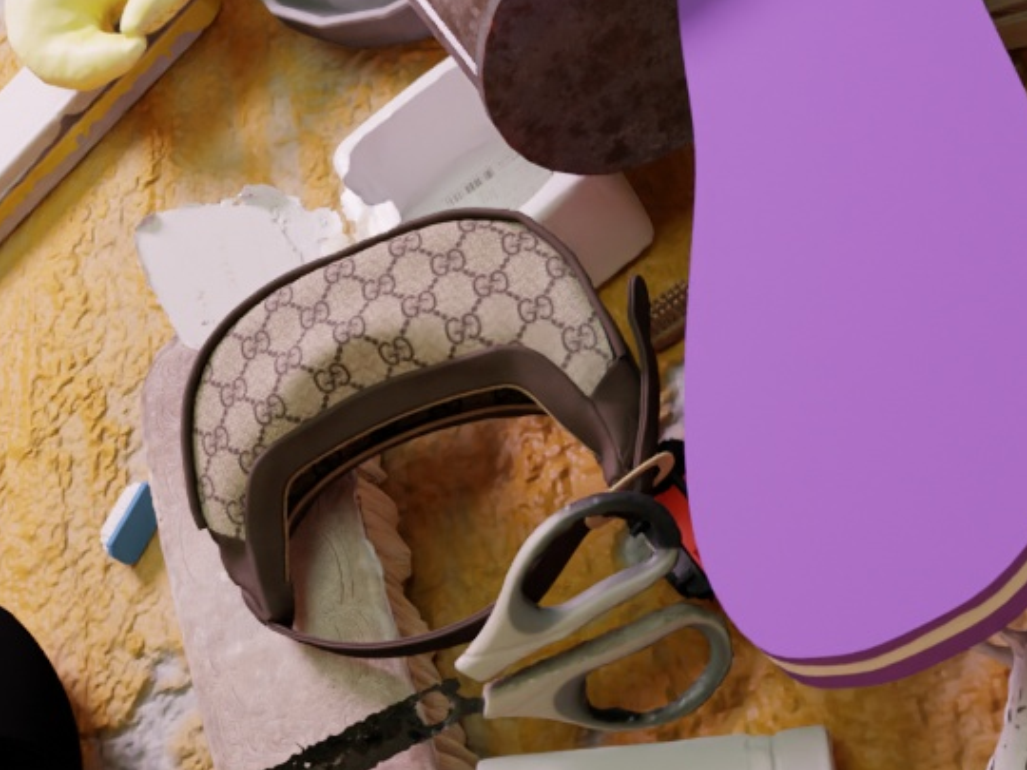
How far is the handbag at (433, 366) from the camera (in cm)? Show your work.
Endpoints: (181, 431), (660, 431)
True size ~ 15.9 cm
Size in the image = 660 - 181 = 479 px
Focal length ~ 1750 px
Distance from the camera = focal length * true size / size in the image = 1750 * 15.9 / 479 = 58.1 cm
